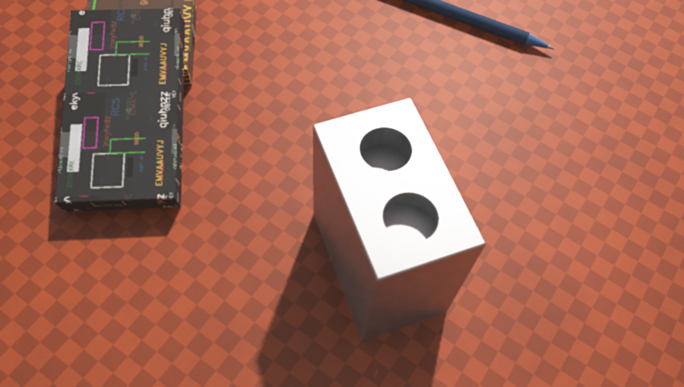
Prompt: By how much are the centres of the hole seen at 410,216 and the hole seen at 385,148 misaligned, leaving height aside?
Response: 2.9 cm

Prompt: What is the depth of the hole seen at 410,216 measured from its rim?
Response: 0.9 cm

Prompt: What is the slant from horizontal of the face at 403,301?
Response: 90 deg

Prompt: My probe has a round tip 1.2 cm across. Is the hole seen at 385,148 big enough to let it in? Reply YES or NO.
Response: YES

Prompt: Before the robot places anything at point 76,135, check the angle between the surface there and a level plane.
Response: 11 deg

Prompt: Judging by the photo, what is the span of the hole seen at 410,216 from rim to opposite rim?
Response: 2.0 cm

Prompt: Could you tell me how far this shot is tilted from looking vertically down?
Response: 29 deg

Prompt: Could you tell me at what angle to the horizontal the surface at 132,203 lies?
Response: 80 deg

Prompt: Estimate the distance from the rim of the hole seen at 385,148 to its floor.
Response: 1.2 cm

